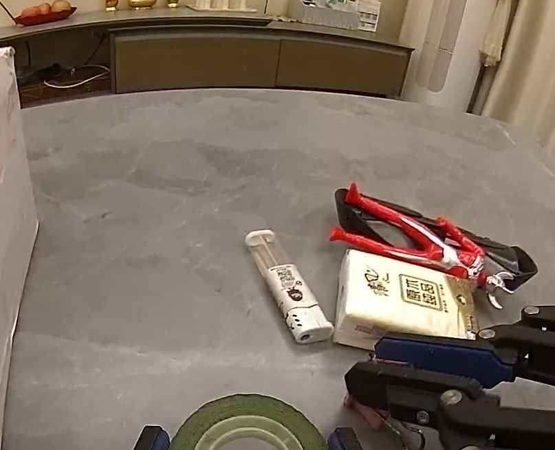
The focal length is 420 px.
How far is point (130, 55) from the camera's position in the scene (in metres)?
1.264

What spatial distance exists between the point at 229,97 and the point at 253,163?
0.599 ft

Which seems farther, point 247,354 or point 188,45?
point 188,45

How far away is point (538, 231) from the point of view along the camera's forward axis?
0.356 m

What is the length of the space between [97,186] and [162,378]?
0.178 m

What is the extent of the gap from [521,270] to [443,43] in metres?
1.689

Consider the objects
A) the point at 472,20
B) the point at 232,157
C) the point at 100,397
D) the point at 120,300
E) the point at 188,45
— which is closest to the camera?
the point at 100,397

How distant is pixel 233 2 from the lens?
147.2cm

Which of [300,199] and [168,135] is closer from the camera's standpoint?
[300,199]

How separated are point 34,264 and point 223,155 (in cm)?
18.5

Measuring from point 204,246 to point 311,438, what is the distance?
6.17 inches

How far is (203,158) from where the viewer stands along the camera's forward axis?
0.348 m

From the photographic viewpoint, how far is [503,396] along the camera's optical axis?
0.620 feet

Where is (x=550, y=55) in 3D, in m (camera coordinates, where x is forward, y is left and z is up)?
(1.459, -1.169, 0.818)

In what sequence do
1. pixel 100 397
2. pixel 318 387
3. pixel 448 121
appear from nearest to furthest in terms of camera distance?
1. pixel 100 397
2. pixel 318 387
3. pixel 448 121

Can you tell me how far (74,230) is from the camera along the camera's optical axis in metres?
0.248

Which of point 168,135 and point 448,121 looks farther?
point 448,121

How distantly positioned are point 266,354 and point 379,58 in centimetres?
166.5

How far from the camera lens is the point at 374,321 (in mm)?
187

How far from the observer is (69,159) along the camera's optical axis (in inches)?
12.93

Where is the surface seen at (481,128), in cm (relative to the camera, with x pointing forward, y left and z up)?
(60.6, -31.8, 16.7)

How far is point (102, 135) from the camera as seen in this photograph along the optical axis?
371 millimetres

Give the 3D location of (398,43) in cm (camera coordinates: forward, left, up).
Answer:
(164.8, -51.3, 80.0)
